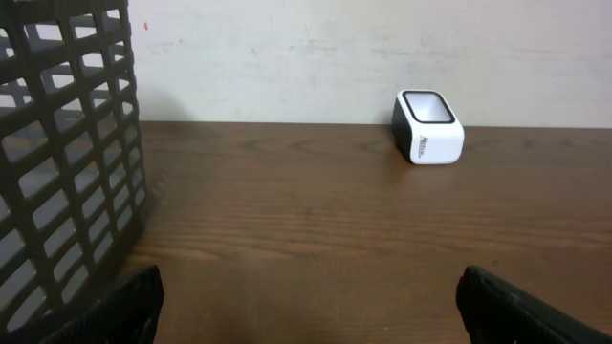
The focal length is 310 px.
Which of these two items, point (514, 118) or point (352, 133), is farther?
point (514, 118)

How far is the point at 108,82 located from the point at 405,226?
1.087 feet

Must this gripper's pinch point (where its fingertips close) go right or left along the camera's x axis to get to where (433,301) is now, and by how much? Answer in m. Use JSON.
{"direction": "right", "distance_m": 0.118}

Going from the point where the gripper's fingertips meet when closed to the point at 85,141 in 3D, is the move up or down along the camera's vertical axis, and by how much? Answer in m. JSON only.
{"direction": "up", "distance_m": 0.055}

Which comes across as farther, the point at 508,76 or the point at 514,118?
the point at 514,118

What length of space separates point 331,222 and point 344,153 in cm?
17.8

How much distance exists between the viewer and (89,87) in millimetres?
208

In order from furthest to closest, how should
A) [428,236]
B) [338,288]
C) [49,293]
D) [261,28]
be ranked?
[261,28] > [428,236] > [338,288] > [49,293]

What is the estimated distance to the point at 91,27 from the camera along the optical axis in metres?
0.212

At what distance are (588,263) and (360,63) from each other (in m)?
0.436

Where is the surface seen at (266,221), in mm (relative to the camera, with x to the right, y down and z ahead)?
(-50, 58, 371)

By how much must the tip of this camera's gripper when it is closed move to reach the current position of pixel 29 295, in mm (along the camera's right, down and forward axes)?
(-163, 39, 86)

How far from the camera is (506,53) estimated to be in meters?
0.584

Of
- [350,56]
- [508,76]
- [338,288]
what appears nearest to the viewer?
[338,288]

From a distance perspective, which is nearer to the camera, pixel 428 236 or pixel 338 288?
pixel 338 288

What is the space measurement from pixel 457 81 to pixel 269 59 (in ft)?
1.204

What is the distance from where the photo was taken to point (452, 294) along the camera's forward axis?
29.5 cm

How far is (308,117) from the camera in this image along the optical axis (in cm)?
61.8

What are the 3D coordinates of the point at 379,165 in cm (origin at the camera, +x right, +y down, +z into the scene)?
(11.2, -1.1, 49.5)

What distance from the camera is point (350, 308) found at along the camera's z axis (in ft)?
0.913

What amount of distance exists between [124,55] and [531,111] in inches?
29.24

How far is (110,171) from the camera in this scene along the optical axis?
248mm

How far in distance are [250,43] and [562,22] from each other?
56.9cm

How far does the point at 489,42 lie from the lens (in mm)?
571

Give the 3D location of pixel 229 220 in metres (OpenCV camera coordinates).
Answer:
(-0.094, 0.056, 0.370)

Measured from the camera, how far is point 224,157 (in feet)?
1.625

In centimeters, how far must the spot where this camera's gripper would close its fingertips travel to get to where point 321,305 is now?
20.4
